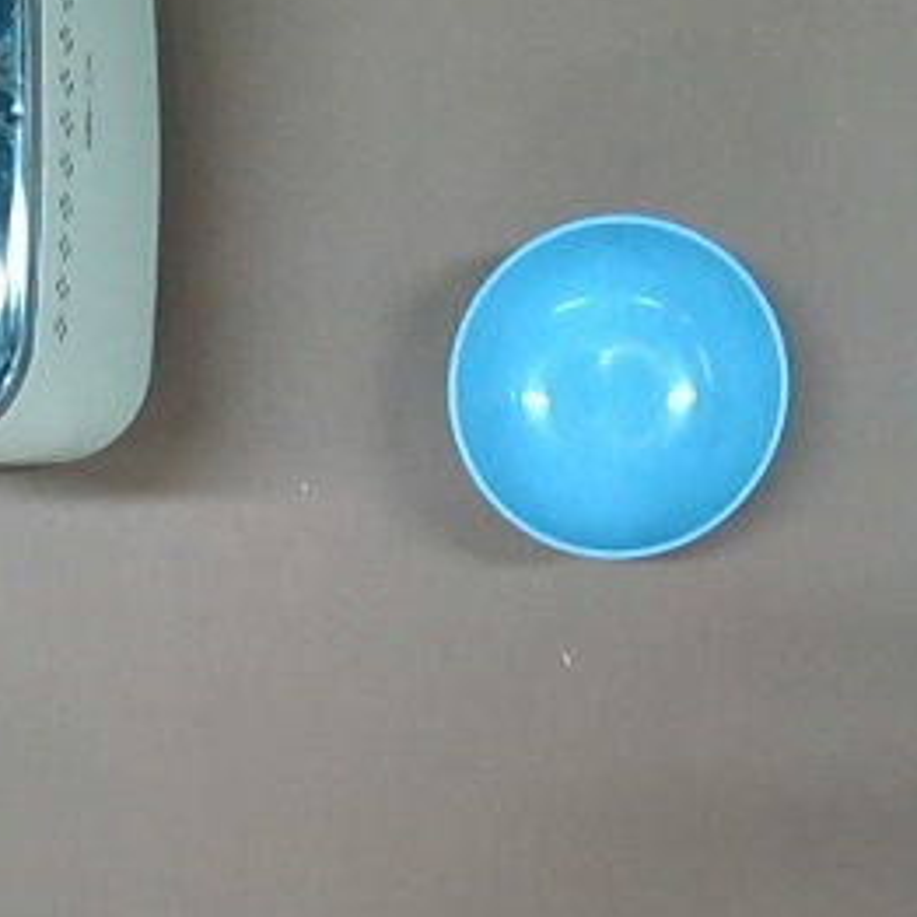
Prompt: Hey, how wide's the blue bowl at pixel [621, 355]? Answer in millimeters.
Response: 138 millimeters

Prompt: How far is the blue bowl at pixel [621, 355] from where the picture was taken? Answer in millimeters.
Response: 577 millimeters

